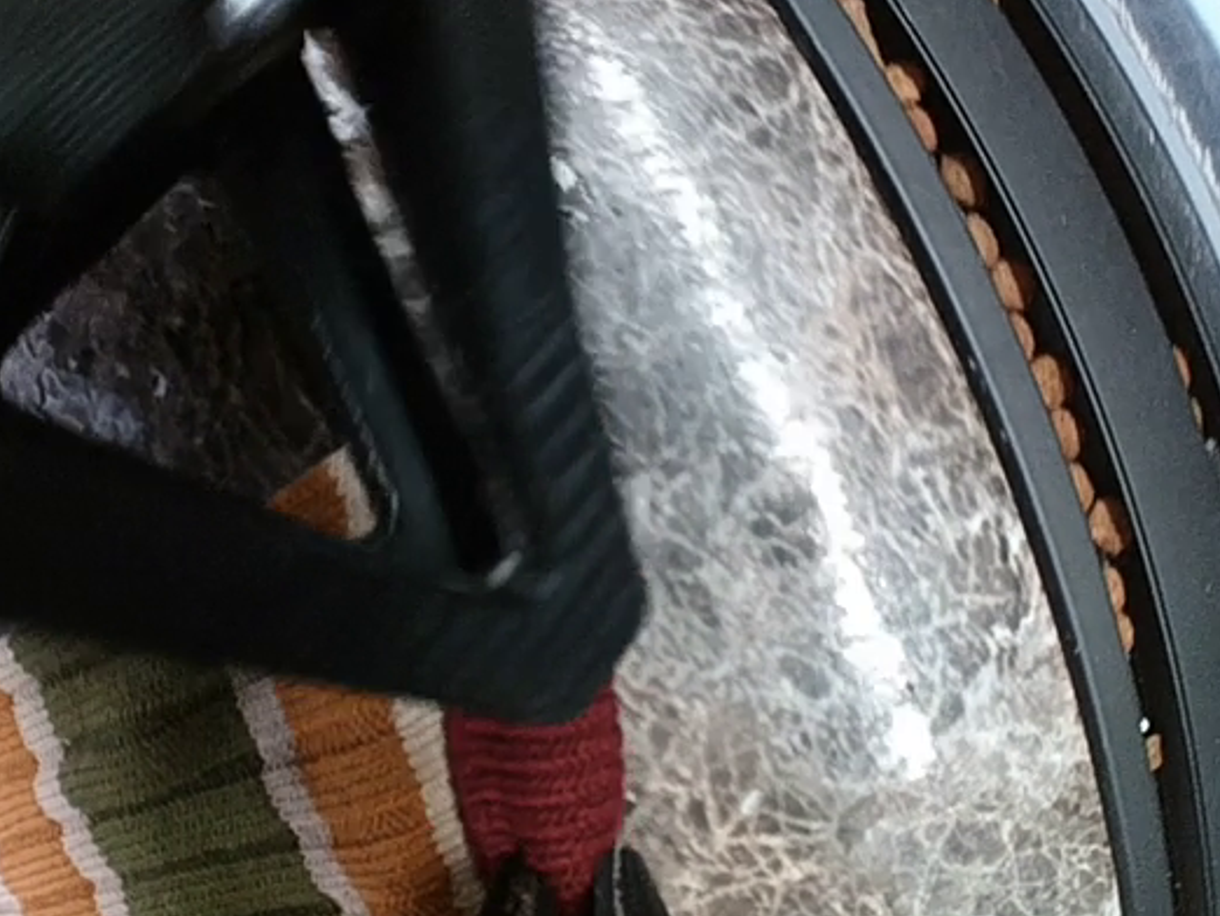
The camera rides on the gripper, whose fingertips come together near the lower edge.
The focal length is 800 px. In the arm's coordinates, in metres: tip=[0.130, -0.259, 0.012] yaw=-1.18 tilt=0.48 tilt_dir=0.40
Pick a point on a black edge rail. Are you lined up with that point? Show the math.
Black edge rail: pixel (931, 220)
Where the gripper would land: (575, 884)
Offset right in the image: about 0.053 m
Offset up in the image: about 0.089 m
Image right, in the arm's axes = (cos(yaw), sin(yaw)) = (cos(-1.18), sin(-1.18)) = (0.381, -0.925)
Image up, in the arm's axes = (-sin(yaw), cos(yaw)) = (0.925, 0.381)
Move = offset right * image right + offset up * image up = 0.053 * (0.381, -0.925) + 0.089 * (0.925, 0.381) = (0.103, -0.015) m
Goal = tip + move = (0.130, -0.259) + (0.103, -0.015) = (0.233, -0.274) m
Distance to move = sqrt(0.103^2 + (-0.015)^2) = 0.104 m
Lined up (within 0.02 m)? 0.104 >= 0.02, so no
